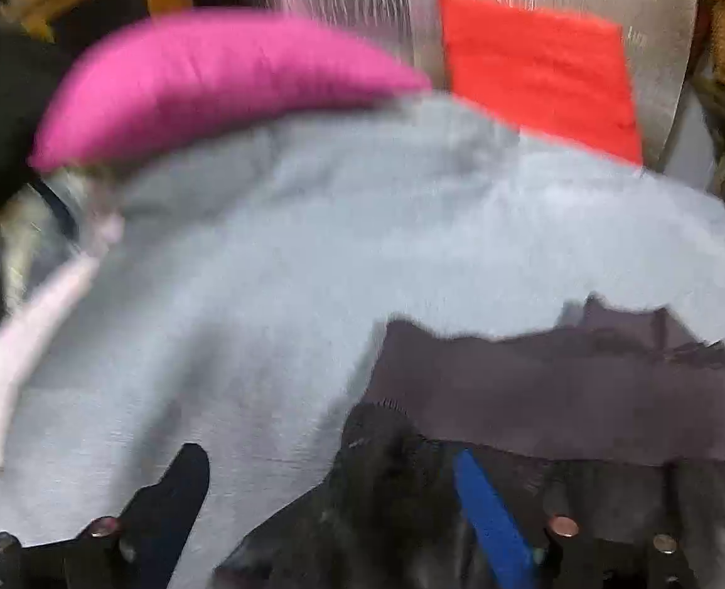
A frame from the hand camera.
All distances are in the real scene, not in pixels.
Measure the spot at pixel <410, 103> to the spot at pixel <31, 498>, straight line. A rough figure will do.

About 0.55 m.

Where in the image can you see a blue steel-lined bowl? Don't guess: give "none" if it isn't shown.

none

So how far away from us is the garment at <551, 411> in this picture? A rough figure will do. Don't guess: give "none" if it isn't shown.

About 0.18 m.

Where in the image do you see the grey bed, and how far from the camera (in m)? Don't guess: give "none" if it isn't shown.

<301, 266>, 0.31 m

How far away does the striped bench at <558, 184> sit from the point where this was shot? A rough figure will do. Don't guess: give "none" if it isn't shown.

none

